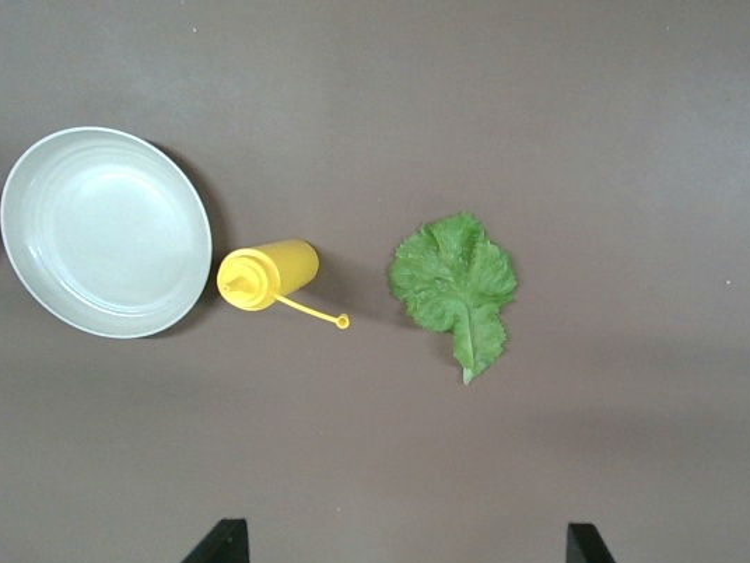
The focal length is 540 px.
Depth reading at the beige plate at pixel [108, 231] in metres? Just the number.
0.531
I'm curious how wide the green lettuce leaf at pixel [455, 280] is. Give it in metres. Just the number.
0.141
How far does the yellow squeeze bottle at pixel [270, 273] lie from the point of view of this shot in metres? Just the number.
0.409
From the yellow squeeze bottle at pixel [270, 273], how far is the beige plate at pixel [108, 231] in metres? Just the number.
0.243
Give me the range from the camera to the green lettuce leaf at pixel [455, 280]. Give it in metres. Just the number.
0.530
